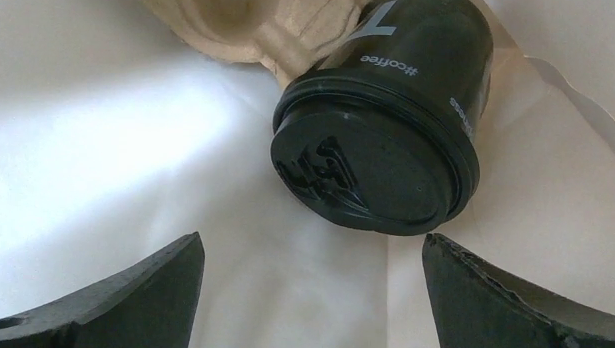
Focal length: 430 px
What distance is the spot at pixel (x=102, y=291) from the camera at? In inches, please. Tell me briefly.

Around 3.7 in.

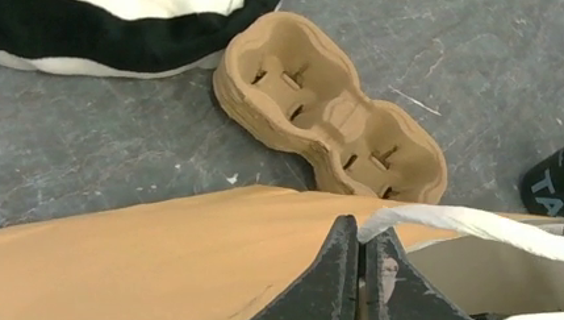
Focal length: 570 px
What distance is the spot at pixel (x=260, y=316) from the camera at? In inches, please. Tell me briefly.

Around 3.4 in.

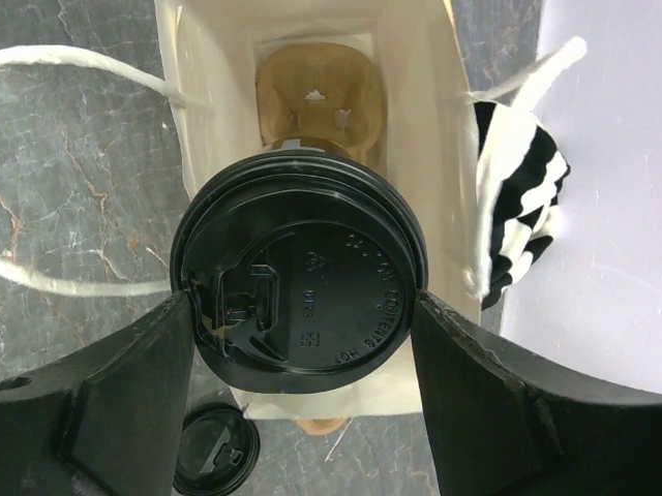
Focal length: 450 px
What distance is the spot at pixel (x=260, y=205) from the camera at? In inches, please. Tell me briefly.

Around 5.1 in.

